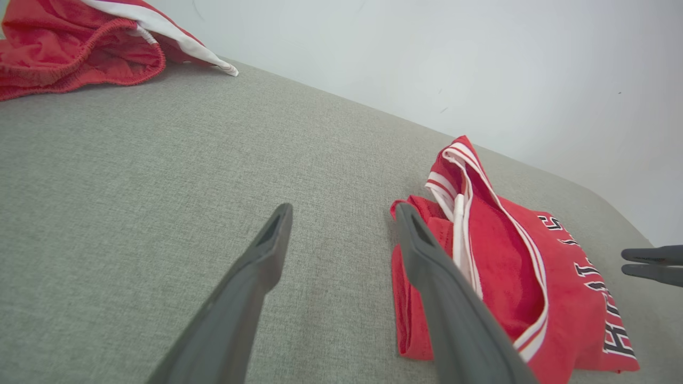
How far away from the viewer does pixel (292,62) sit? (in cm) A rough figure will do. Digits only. 55
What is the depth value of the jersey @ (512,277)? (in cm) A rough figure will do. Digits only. 18
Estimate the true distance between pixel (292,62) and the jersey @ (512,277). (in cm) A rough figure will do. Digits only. 54
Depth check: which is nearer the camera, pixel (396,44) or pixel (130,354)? pixel (130,354)
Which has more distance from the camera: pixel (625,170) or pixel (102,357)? pixel (625,170)
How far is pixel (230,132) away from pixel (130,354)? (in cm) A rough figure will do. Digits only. 18
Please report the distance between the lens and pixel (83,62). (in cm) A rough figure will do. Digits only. 22
